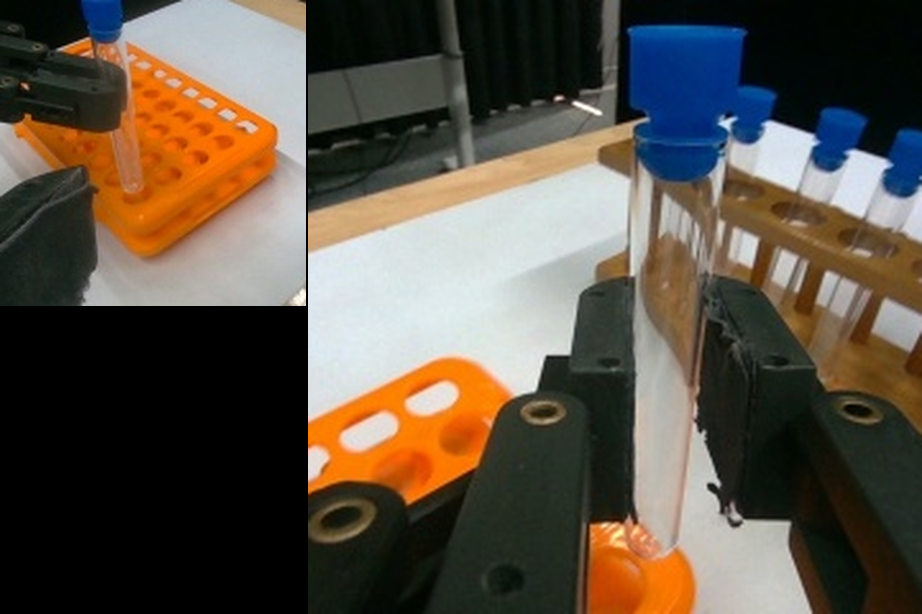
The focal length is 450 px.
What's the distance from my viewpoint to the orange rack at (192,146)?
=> Approx. 12.2 inches
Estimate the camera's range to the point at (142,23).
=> Approx. 23.6 inches
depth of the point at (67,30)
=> Approx. 46.8 inches
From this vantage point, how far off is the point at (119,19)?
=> Approx. 8.1 inches
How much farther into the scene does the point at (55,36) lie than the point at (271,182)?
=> Approx. 32.9 inches
